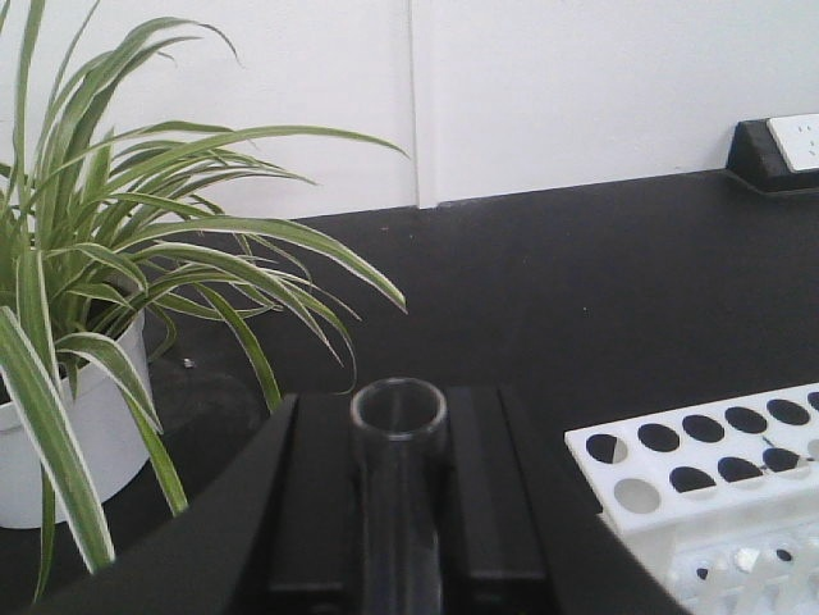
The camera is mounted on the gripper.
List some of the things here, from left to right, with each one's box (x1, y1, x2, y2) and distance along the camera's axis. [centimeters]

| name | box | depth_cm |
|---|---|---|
| white plant pot | [0, 314, 150, 529] | 46.1 |
| green spider plant | [0, 0, 404, 596] | 42.1 |
| white tube rack | [564, 383, 819, 615] | 33.5 |

